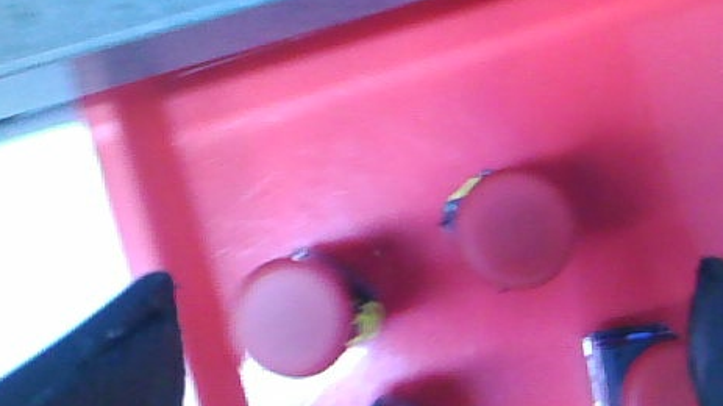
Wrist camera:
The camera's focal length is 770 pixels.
Which image half, right or left, should the arm drop a lid in so it is on the other side from the part of the red tray at [719, 78]? Answer: left
If the camera had to face the red tray at [719, 78] squarely, which way would it rotate, right or left? Answer: right
